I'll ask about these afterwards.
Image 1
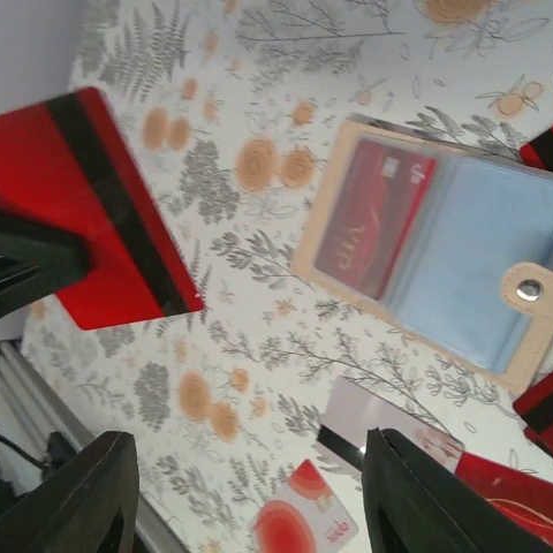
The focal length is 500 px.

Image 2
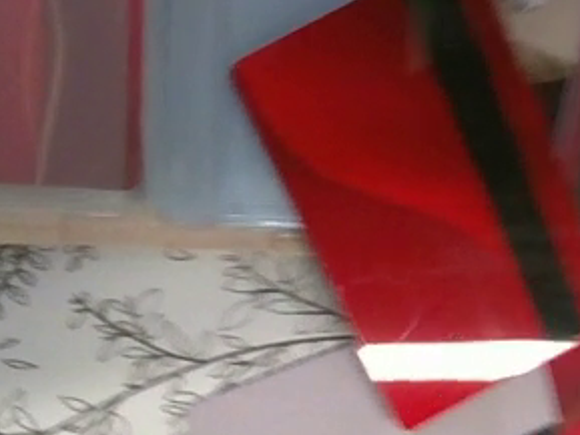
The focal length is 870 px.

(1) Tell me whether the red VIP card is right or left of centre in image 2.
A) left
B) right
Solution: B)
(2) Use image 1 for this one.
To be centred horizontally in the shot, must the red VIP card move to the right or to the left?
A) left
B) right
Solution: A)
